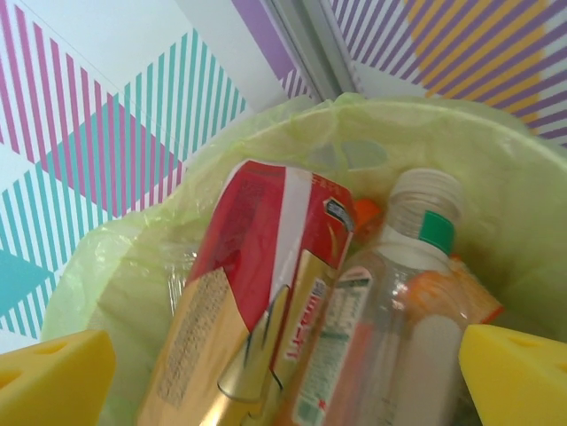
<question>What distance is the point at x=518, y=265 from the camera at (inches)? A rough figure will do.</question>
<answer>7 inches.</answer>
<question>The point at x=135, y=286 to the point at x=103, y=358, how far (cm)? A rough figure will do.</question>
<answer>15 centimeters.</answer>
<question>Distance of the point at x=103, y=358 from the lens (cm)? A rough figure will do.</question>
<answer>9 centimeters.</answer>
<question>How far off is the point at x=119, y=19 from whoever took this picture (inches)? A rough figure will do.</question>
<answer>10 inches.</answer>
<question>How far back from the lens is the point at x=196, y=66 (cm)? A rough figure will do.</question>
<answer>30 centimeters.</answer>
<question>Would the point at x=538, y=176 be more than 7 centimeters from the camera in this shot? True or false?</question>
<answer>True.</answer>
